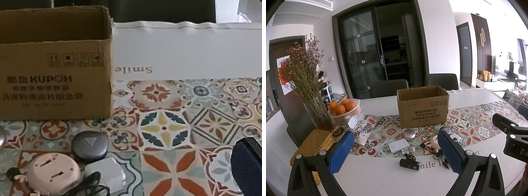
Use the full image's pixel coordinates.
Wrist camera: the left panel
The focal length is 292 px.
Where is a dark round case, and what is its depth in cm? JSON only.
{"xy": [89, 144], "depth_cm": 40.7}
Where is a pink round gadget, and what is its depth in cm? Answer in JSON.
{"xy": [55, 174], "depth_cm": 34.9}
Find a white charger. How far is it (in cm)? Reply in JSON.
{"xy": [113, 172], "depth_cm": 35.8}
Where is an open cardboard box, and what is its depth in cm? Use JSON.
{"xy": [43, 63], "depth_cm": 42.0}
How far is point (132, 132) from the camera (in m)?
0.463
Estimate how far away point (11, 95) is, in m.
0.447
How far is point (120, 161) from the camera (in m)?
0.411
